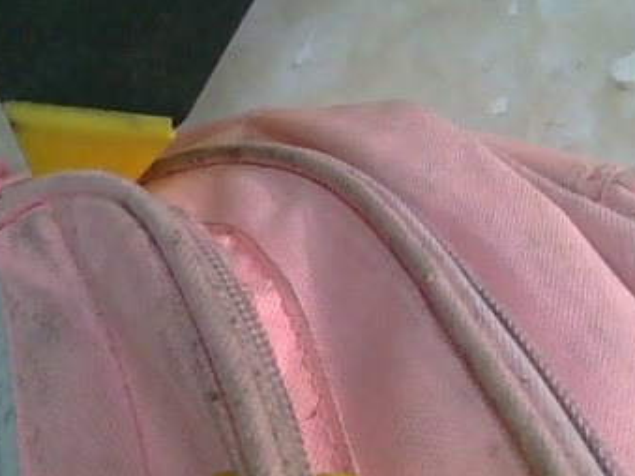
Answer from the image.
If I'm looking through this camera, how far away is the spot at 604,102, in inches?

9.2 in

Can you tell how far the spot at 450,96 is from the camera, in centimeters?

25.2 cm

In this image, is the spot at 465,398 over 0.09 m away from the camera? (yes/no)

yes

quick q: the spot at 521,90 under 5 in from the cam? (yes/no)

no

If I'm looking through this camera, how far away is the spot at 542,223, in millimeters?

144 mm

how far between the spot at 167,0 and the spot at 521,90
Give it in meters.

0.141 m

